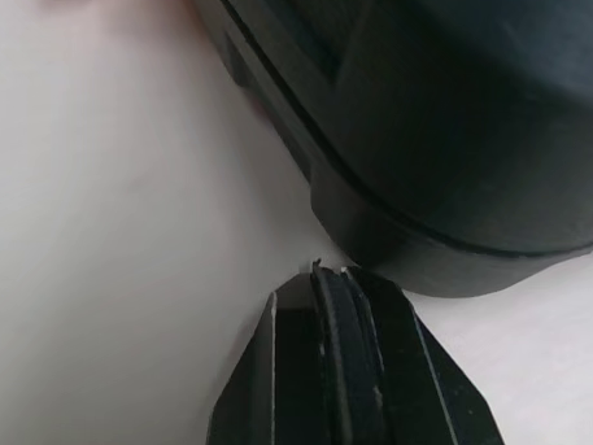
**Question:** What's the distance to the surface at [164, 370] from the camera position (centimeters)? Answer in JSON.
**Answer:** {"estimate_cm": 9.2}

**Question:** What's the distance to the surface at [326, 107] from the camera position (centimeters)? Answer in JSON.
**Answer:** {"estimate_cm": 6.7}

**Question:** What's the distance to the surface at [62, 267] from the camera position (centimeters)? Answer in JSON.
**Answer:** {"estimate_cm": 9.9}

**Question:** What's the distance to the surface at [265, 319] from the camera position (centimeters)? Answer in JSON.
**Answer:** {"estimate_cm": 7.4}

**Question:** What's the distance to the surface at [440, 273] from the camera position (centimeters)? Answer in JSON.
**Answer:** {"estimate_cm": 7.6}

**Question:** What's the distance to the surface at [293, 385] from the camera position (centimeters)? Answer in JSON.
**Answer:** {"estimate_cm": 6.2}

